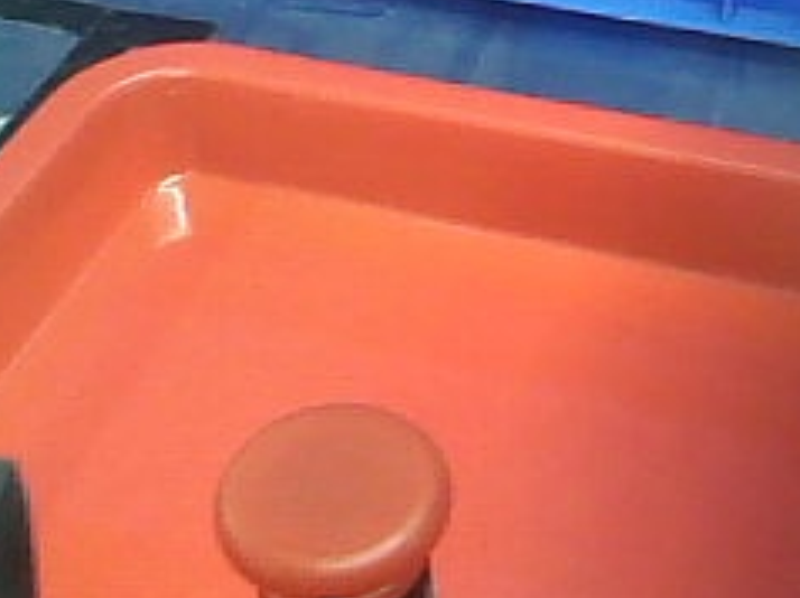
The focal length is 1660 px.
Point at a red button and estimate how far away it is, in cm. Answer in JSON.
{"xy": [337, 498], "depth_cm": 26.3}
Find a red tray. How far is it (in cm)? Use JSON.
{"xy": [667, 334], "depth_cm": 39.7}
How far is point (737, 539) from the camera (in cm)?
34.7
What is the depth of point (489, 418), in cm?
37.8
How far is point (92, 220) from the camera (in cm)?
42.5
